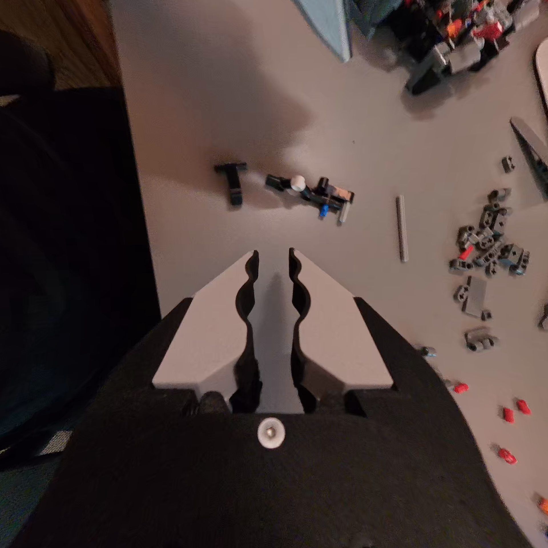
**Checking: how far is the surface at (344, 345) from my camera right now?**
Roughly 7.4 centimetres.

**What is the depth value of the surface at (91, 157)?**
Roughly 25.7 centimetres.

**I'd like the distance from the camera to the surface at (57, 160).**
Roughly 22.1 centimetres.

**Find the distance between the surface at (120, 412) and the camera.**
Roughly 5.6 centimetres.

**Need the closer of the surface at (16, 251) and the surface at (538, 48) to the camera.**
The surface at (16, 251).

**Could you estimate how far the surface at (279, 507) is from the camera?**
Roughly 4.0 centimetres.

